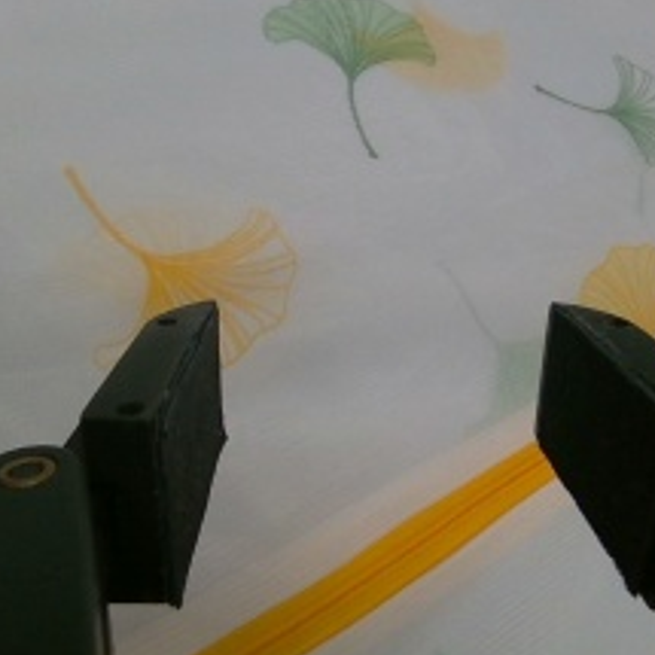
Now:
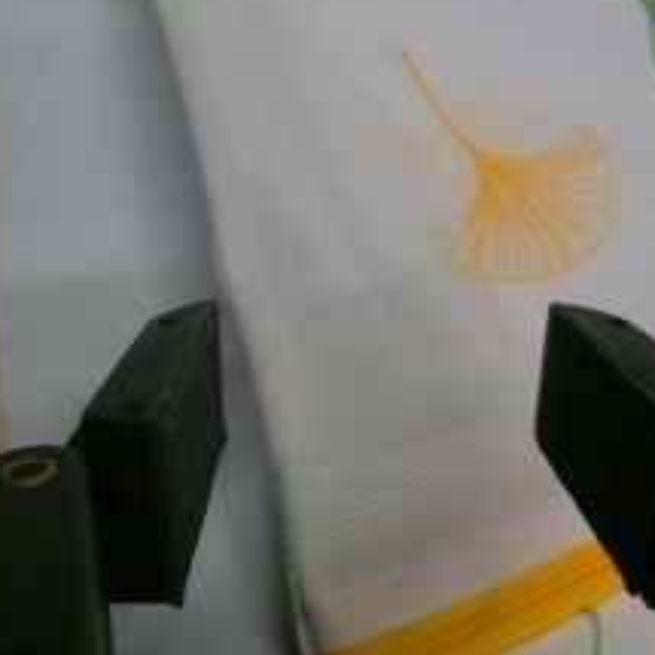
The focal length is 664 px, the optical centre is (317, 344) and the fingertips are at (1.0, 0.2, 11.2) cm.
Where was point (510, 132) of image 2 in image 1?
[182, 229]
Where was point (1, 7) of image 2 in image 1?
out of view
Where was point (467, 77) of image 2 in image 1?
[145, 179]
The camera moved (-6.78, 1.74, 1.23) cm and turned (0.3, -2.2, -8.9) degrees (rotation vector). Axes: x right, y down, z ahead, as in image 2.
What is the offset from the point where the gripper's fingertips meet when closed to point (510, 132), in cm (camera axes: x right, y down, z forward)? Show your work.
Same point in image 1: (182, 229)
Lens distortion: small
Corrected for the turn = (182, 229) rotated by (-0.3, 2.2, 8.9) degrees = (227, 216)
Shift in x = 227 − 510 = -283 px
Pixels from centre = 227 − 317 = -90 px
Depth = (focal length × move right − pixels from centre × move ahead) ÷ shift = (664 × (-6.78) − (-90) × 1.23) ÷ (-283) = (-4501.92 − (-110.7)) ÷ (-283) = -4391.22 ÷ (-283) = 15.5 cm
Right of the camera = (x − centre x) × depth ÷ focal length = (510 − 317) × 15.5 ÷ 664 = 4.5 cm
Down from the camera = (y − centre y) × depth ÷ focal length = (132 − 344) × 15.5 ÷ 664 = -4.9 cm
Offset = (right, down, depth) − fingertips = (4.5, -4.9, 15.5) − (1.0, 0.2, 11.2) = (3.5, -5.1, 4.3) cm
Between the fingers? no
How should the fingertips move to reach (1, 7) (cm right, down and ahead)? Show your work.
Same point in image 1: out of view, so can't triangulate
Depth ≈ 13.1 cm
Right of the camera = (x − centre x) × depth ÷ focal length = (1 − 317) × 13.1 ÷ 664 = -6.2 cm
Down from the camera = (y − centre y) × depth ÷ focal length = (7 − 344) × 13.1 ÷ 664 = -6.6 cm
Offset = (right, down, depth) − fingertips = (-6.2, -6.6, 13.1) − (1.0, 0.2, 11.2) = (-7.2, -6.8, 1.9) cm
Between the fingers? no
